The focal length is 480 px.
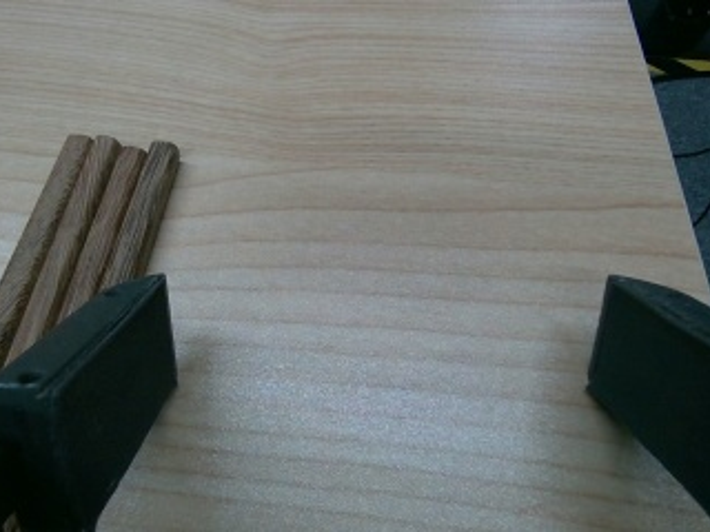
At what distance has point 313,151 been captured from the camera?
0.127 metres

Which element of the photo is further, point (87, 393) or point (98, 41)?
point (98, 41)

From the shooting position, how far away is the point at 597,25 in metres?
0.153

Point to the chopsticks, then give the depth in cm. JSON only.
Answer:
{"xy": [80, 238], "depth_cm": 10.6}

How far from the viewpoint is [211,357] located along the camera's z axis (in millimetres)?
101

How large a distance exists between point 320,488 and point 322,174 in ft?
0.242

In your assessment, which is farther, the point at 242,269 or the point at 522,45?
the point at 522,45

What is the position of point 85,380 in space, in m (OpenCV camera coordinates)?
(-0.034, 0.014, 0.059)

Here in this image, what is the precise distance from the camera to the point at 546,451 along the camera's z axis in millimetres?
94

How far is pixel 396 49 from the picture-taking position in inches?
5.75

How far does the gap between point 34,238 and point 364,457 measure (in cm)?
8.7

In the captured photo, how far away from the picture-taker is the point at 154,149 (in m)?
0.118

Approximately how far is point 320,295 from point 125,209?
0.050m

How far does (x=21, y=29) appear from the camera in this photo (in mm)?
148

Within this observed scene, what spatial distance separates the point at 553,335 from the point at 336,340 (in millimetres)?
47

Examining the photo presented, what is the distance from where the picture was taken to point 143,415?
73mm

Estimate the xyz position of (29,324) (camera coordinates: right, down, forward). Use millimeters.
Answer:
(-66, 12, 96)

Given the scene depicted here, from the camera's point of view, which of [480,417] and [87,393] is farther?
[480,417]
